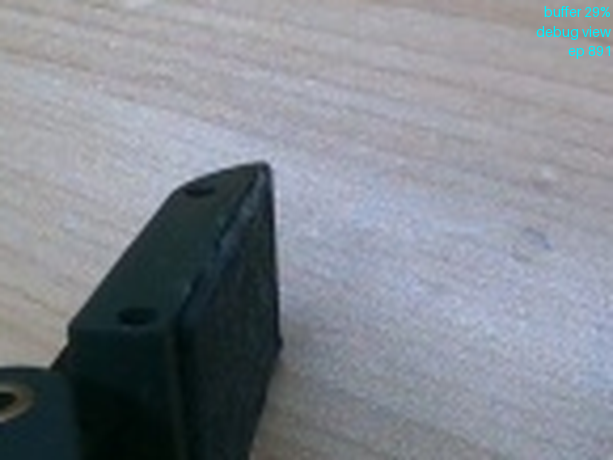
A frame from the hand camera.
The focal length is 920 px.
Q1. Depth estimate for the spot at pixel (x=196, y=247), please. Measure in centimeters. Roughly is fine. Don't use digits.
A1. Eight centimetres

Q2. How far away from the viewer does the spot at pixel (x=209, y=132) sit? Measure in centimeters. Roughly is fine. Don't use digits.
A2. Twelve centimetres

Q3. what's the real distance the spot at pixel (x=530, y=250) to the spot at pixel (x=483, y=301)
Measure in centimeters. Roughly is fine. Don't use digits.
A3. One centimetre

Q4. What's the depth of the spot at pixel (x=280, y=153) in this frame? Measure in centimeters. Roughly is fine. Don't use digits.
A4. Twelve centimetres

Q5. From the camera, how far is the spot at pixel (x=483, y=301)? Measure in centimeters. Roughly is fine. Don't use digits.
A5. Eleven centimetres

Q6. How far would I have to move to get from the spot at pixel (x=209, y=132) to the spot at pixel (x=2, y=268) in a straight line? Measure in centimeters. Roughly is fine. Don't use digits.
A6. Three centimetres

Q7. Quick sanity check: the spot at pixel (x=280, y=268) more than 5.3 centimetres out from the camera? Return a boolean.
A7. True

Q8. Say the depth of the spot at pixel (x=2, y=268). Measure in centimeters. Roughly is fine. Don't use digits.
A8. Twelve centimetres

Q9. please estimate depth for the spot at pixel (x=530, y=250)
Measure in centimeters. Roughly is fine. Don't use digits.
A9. Eleven centimetres

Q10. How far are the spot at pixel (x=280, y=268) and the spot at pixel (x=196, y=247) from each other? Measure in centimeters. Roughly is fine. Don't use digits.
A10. Four centimetres

